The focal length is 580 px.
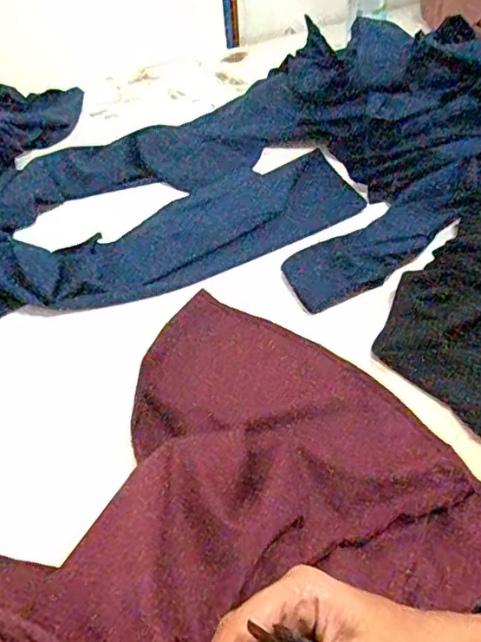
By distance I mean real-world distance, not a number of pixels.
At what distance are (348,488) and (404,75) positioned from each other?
0.60 meters

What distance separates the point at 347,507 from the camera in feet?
1.49

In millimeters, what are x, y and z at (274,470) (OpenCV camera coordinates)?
(28, 120, 478)

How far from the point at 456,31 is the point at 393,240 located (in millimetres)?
419

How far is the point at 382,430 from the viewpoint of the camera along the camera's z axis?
50.5 centimetres

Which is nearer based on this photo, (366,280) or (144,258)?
(366,280)

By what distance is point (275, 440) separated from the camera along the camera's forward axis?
0.50 m

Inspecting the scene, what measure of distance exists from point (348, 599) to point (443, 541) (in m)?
0.16

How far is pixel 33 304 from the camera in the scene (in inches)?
25.70

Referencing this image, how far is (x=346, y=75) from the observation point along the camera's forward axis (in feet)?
2.77

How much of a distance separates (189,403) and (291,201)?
0.36m

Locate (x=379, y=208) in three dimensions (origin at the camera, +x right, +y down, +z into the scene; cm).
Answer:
(18.8, -15.2, 76.4)

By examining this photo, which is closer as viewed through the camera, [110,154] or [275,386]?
[275,386]

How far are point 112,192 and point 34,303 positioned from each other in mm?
245

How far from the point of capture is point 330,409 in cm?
53.0

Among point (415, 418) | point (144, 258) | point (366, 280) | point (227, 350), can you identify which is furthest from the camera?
point (144, 258)

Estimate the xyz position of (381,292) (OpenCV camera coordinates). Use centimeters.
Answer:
(15.9, -3.2, 64.2)

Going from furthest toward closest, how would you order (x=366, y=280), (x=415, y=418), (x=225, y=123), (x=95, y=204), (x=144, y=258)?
(x=225, y=123) > (x=95, y=204) > (x=144, y=258) > (x=366, y=280) > (x=415, y=418)

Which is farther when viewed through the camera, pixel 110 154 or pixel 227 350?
pixel 110 154

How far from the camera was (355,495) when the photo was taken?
1.510 ft

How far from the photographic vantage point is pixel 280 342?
23.51 inches

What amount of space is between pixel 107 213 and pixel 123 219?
0.92 inches

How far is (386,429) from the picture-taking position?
505 mm
